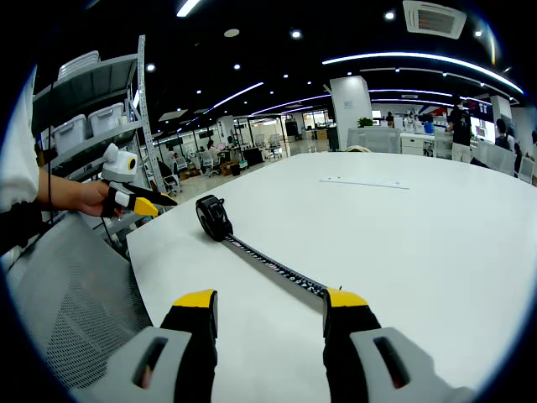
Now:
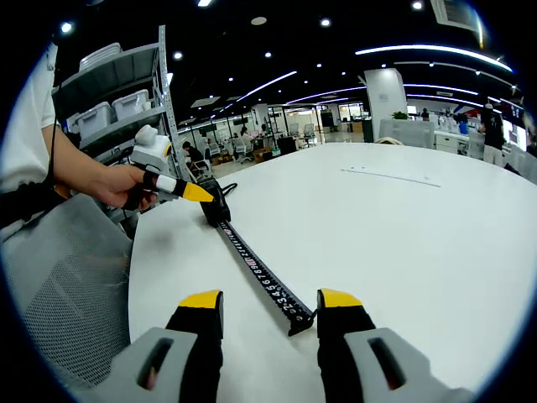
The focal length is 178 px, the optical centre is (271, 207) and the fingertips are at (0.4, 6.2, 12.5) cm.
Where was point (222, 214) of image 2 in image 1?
[225, 228]
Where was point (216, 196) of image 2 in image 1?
[220, 212]
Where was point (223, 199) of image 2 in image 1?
[225, 215]
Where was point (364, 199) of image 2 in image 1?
[346, 205]
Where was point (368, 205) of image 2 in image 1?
[351, 210]
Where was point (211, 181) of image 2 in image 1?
[213, 198]
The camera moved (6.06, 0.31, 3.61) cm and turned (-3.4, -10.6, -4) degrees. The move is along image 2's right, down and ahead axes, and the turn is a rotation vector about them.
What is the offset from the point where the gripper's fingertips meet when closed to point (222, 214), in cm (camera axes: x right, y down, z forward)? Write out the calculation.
In image 1: (225, 228)
Lens distortion: small
With the camera's turn undone = (225, 228) rotated by (3.4, 10.6, 4) degrees = (258, 215)
Parallax in x = 258 - 222 = 36 px
Pixels from centre = 258 - 271 = -13 px
Depth = (focal length * move right - pixels from centre * move ahead) / parallax = (178 * 6.06 - (-13) * 3.61) / 36 = (1078.68 - (-46.93)) / 36 = 1125.61 / 36 = 31.3 cm
Right of the camera: about -8.8 cm
Down from the camera: about 1.2 cm
From the fingertips = (right, down, depth) - fingertips = (-8.8, 1.2, 31.3) - (0.4, 6.2, 12.5) = (-9.2, -5.0, 18.8) cm
Between the fingers? no
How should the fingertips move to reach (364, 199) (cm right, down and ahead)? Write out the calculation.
In image 1: (346, 205)
Lens distortion: too large to triangulate
Estimated depth: about 30.2 cm
Right of the camera: about 17.6 cm
Down from the camera: about -1.6 cm
From the fingertips = (right, down, depth) - fingertips = (17.6, -1.6, 30.2) - (0.4, 6.2, 12.5) = (17.2, -7.8, 17.7) cm
Between the fingers? no
